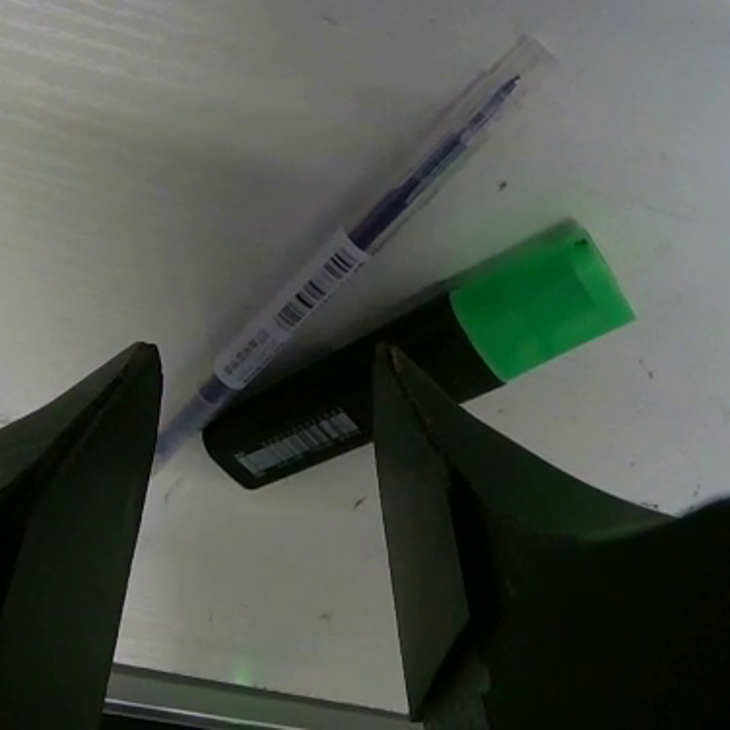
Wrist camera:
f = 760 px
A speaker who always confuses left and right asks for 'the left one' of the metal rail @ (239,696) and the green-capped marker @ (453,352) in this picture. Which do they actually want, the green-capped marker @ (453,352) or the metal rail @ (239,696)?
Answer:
the green-capped marker
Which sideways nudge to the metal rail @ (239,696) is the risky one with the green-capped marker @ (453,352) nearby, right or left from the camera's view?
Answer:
right
